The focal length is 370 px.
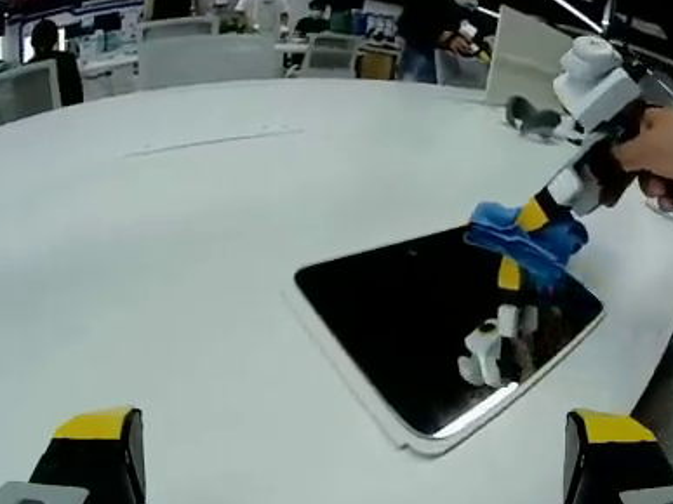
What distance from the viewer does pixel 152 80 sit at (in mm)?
1015

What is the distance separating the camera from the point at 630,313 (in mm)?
280

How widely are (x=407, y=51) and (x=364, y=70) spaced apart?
203.8 centimetres

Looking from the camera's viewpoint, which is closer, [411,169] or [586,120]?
[586,120]

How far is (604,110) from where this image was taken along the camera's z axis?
0.221 meters

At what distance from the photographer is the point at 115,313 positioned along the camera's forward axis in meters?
0.241

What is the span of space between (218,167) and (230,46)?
89.6 cm

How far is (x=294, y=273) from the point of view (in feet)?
0.971

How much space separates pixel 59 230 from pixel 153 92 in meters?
0.873

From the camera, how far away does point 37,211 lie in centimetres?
36.7

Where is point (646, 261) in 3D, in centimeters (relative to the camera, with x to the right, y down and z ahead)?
(42.4, 0.5, 37.4)

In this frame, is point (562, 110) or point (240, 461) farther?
point (562, 110)

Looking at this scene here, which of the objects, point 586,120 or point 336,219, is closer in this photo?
point 586,120

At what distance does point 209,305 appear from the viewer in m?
0.259

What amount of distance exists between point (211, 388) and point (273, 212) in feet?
0.706

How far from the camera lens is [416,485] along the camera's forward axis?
15.8 cm

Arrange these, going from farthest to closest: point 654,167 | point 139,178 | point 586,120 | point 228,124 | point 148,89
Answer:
1. point 148,89
2. point 228,124
3. point 139,178
4. point 586,120
5. point 654,167

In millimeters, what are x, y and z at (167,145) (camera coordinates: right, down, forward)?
(-283, -182, 556)

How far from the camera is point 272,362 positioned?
8.69 inches

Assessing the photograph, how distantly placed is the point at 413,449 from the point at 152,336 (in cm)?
18.4

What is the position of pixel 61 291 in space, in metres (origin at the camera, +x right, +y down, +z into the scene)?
(-0.239, 0.030, 0.253)

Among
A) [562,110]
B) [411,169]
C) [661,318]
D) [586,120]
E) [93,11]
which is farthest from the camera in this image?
[93,11]

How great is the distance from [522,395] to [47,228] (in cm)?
49.4
